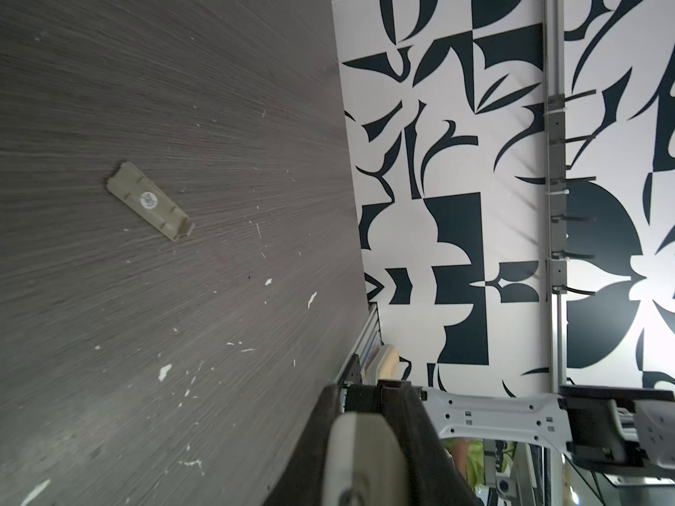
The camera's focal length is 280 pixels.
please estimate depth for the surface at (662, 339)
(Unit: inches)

22.3 in, roughly.

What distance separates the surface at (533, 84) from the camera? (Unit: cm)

It's 54.8 cm away.

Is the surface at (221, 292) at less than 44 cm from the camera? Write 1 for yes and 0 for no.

1

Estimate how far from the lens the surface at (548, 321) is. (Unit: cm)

It's roughly 64.2 cm from the lens.

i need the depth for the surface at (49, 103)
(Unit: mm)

169 mm from the camera.

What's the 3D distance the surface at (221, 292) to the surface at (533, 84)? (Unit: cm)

Around 69.3 cm.

